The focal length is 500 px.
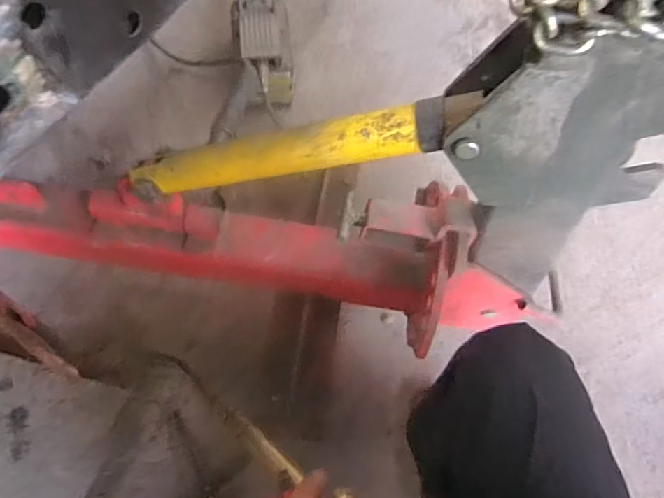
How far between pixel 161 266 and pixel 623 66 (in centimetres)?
67.5

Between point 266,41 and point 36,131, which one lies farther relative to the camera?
point 266,41

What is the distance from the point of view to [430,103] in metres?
0.541

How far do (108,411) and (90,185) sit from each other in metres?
0.491

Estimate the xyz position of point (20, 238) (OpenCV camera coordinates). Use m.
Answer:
(-0.512, -0.018, 0.802)

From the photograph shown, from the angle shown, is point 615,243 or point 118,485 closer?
point 118,485

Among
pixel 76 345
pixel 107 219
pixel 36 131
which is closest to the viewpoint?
pixel 36 131

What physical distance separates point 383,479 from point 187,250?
0.519m

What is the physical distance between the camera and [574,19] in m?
0.389

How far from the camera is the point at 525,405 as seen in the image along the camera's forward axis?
450 millimetres

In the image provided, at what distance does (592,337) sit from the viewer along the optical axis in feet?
3.264

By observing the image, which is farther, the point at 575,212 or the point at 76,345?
the point at 76,345

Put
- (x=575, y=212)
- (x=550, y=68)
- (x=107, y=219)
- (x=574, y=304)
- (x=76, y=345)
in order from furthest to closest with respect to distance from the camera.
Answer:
(x=574, y=304)
(x=76, y=345)
(x=107, y=219)
(x=575, y=212)
(x=550, y=68)

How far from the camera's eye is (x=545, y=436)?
1.446 feet

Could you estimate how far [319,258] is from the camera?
80.9cm

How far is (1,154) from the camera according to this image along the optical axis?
35.6 centimetres

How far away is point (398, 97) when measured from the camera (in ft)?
3.981

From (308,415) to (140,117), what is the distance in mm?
794

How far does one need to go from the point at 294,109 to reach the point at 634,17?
3.059 ft

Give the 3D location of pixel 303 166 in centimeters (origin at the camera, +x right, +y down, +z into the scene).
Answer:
(-3.5, -9.9, 59.7)

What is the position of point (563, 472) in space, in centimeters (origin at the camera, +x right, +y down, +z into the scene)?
(20.1, 19.5, 44.0)

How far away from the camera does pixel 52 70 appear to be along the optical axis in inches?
14.23

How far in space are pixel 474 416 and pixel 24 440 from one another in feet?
2.339
